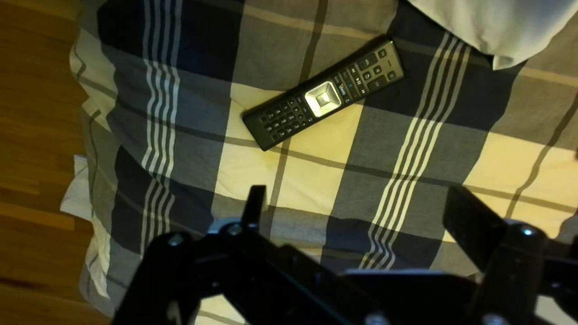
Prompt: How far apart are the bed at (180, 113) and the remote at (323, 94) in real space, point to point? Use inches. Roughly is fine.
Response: Approximately 7 in

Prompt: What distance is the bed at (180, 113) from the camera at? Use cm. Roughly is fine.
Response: Approximately 39 cm

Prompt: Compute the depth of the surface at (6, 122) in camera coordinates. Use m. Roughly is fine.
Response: Approximately 1.08 m

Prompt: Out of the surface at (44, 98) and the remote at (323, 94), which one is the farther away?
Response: The surface at (44, 98)

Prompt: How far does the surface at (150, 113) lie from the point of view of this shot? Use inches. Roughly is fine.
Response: Approximately 16 in

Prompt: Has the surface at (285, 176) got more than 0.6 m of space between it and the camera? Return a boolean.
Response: False

